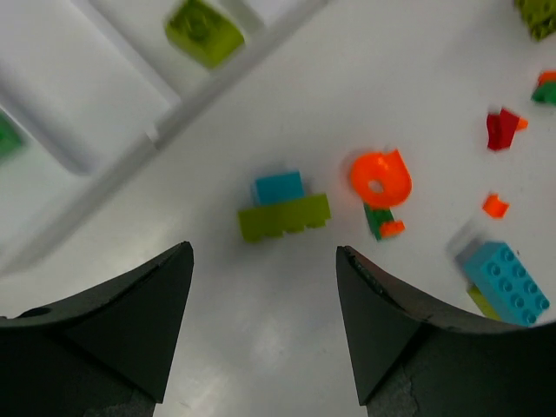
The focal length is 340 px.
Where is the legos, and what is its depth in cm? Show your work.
Location: (285, 208)
Opposite edges: (241, 227), (329, 209)
Size in pixels = √((329 - 241)² + (227 - 209)²) = 90 px
Physical size ≈ 6.0 cm
Distance = focal length · physical size / size in pixels = 340 · 6.0 / 90 = 22.7 cm
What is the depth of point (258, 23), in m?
0.243
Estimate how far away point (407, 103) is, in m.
0.275
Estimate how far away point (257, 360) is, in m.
0.245
